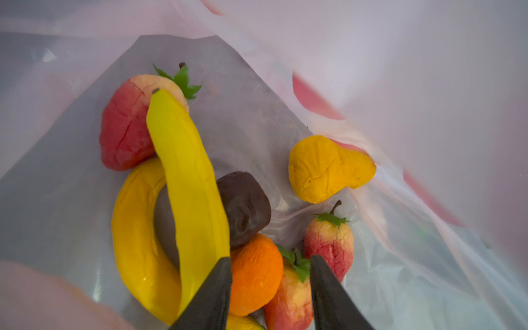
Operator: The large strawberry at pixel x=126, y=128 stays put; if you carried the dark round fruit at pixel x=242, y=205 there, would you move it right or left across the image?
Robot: Left.
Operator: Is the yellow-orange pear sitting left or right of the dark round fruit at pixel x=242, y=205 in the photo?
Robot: Right.
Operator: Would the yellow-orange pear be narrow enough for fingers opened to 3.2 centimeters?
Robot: Nope.
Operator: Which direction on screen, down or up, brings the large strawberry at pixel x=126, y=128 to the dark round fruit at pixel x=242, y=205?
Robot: Down.
